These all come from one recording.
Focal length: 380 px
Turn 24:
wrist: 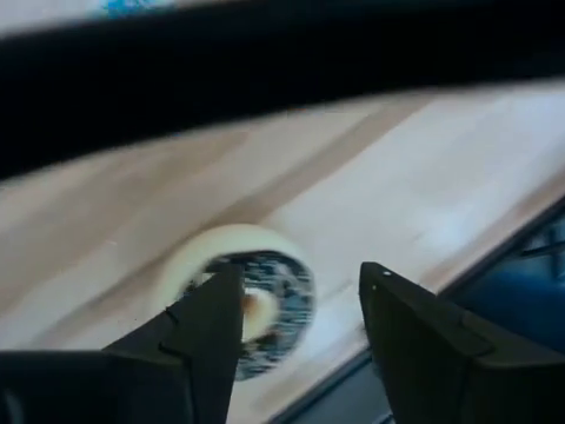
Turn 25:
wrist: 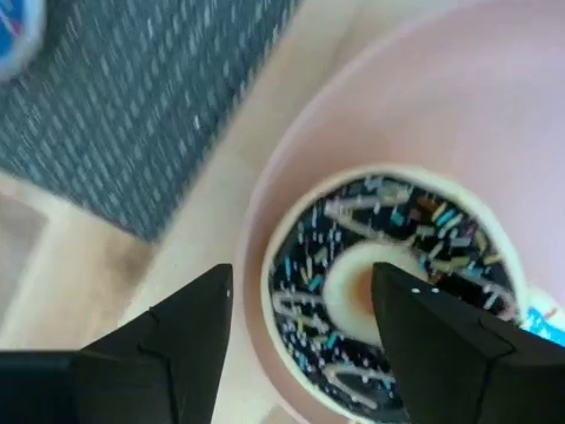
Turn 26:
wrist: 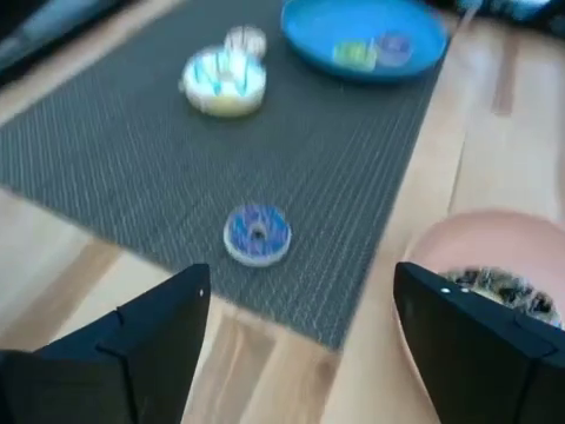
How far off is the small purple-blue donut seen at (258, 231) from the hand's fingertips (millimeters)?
178
